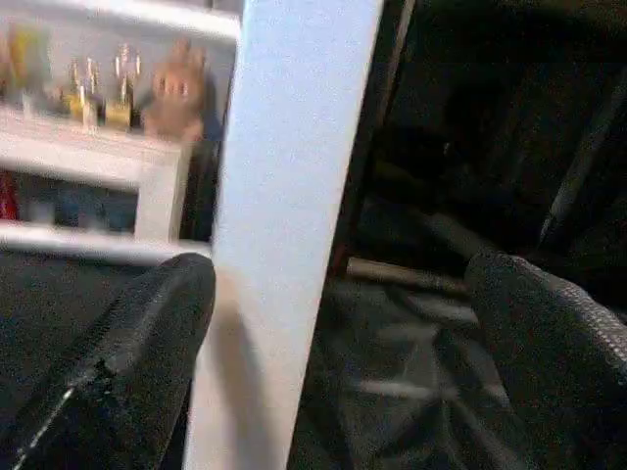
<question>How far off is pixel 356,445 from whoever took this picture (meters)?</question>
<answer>0.336 meters</answer>
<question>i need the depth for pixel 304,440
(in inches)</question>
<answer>13.1 inches</answer>
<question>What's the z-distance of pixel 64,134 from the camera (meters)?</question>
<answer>0.676 meters</answer>
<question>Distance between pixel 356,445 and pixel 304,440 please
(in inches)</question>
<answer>1.8 inches</answer>
